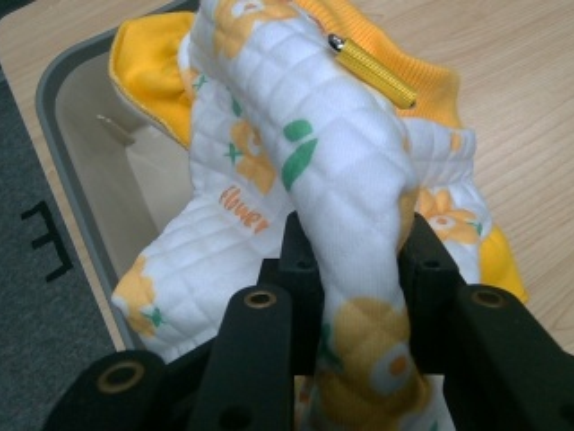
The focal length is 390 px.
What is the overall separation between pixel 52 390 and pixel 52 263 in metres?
0.287

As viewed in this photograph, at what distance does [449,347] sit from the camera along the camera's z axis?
75mm

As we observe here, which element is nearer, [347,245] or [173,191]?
[347,245]

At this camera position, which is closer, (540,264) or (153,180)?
(540,264)

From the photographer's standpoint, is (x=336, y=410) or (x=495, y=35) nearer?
(x=336, y=410)

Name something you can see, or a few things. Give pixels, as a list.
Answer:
- small gold cylinder [372, 70]

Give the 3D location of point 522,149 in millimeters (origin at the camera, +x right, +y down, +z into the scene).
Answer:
(184, -51, 291)

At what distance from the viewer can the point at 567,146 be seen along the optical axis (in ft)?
0.943

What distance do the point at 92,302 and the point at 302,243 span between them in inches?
38.53

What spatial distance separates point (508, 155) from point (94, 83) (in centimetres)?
30.7

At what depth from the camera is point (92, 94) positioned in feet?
0.907

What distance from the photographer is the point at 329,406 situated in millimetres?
78

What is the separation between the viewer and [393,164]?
7.6cm

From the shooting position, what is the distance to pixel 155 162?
0.320 metres

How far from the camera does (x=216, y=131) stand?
0.142 m

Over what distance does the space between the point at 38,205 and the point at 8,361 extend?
0.368 m

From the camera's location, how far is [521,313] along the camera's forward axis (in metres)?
0.066

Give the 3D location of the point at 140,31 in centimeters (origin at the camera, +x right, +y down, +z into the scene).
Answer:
(-6.3, -8.0, 17.3)
